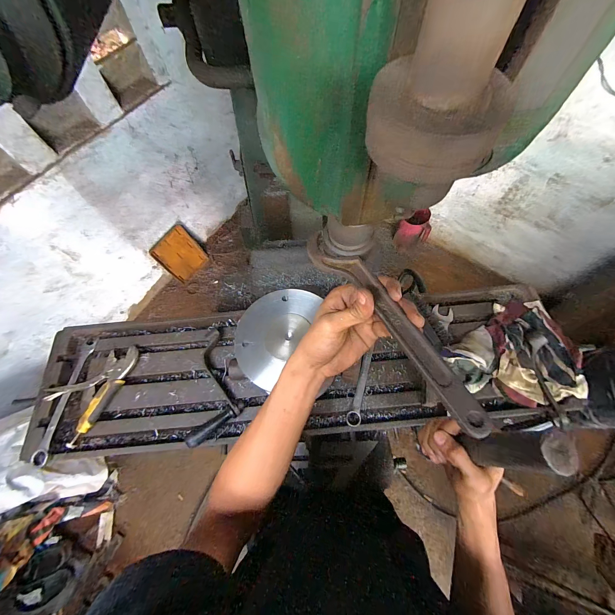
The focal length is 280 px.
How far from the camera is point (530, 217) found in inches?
51.92

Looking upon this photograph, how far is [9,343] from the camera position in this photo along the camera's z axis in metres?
1.105

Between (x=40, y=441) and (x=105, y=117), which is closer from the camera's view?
(x=40, y=441)

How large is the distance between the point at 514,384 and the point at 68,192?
5.089 feet

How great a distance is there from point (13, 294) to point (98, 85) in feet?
2.710

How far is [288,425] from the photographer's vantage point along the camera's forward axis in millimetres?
324

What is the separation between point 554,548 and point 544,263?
4.442ft

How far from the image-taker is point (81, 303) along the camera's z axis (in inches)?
51.30

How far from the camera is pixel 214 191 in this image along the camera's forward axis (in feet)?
5.464

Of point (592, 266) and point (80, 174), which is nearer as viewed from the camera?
point (80, 174)

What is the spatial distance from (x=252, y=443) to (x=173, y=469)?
132.4cm

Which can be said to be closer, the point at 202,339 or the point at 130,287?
the point at 202,339

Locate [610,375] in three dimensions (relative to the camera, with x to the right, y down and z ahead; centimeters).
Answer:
(118.1, 26.4, 107.9)

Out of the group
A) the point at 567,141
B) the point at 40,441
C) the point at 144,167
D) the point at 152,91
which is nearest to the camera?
the point at 40,441

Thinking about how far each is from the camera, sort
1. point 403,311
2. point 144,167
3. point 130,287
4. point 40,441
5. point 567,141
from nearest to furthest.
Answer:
1. point 403,311
2. point 40,441
3. point 567,141
4. point 144,167
5. point 130,287

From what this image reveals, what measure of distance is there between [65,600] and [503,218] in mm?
2496

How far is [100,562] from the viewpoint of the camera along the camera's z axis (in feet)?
3.772

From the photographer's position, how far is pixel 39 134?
3.071ft

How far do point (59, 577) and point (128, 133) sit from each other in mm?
1796

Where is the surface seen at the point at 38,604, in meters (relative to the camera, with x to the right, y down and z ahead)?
(-0.997, 1.103, 1.027)

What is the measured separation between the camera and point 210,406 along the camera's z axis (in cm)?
55.4

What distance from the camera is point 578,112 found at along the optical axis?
0.966 meters

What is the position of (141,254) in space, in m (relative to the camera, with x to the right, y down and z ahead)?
(-0.875, -0.281, 1.458)
